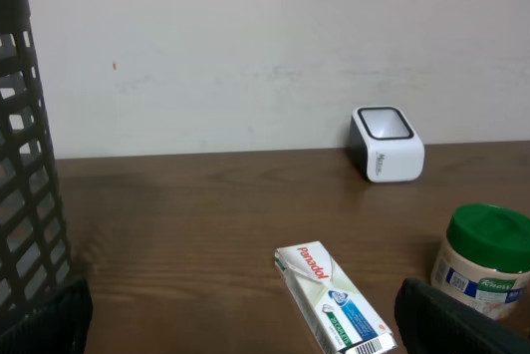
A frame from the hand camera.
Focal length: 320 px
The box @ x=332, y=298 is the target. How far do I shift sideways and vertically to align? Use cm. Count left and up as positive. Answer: (-7.8, -14.3)
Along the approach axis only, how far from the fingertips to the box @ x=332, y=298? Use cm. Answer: 13.5
